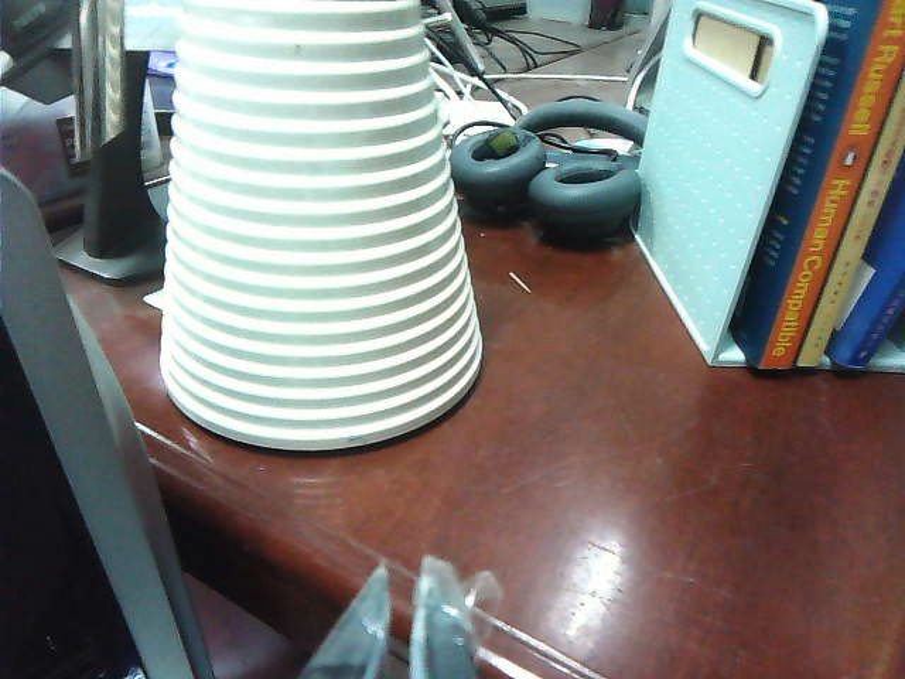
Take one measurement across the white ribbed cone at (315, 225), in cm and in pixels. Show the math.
Actual size ≈ 13.3 cm
Edges: (167, 226), (459, 225)
Apparent size = √((459 - 167)² + (226 - 225)²) = 292 px
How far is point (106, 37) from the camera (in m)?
0.288
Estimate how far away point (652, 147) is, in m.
0.490
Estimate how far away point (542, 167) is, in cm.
51.8
